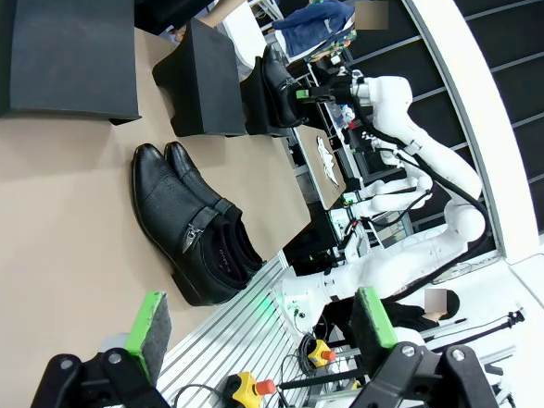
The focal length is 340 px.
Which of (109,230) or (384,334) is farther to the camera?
(109,230)

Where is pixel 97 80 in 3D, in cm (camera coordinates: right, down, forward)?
(-22.2, -15.8, 37.1)

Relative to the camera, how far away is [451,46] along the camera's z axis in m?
3.792

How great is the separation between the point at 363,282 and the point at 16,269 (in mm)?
949

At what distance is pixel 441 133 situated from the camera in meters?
4.441

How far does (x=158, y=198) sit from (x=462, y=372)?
449 millimetres

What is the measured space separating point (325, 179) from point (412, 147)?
145.7 centimetres

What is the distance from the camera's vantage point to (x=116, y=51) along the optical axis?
15.79 inches

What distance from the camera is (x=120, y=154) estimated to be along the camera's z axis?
1.561ft

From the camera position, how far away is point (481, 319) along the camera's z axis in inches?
125.38

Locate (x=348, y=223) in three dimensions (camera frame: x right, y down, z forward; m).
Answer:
(0.544, 0.137, 2.332)

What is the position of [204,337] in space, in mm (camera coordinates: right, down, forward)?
(-153, 304, 714)

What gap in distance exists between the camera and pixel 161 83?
2.067ft

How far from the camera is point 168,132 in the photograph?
612 mm

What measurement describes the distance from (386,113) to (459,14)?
427.5cm

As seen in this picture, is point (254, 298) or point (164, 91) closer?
point (164, 91)

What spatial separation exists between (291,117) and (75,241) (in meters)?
0.774

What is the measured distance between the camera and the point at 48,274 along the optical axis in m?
0.304

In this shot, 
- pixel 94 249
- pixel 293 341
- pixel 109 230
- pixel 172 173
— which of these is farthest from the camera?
pixel 293 341

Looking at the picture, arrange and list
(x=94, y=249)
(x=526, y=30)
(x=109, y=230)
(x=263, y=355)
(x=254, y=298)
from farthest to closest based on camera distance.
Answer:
(x=526, y=30) > (x=254, y=298) > (x=263, y=355) > (x=109, y=230) > (x=94, y=249)

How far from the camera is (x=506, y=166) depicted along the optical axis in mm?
3886

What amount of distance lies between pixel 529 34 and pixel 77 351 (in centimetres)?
557.2
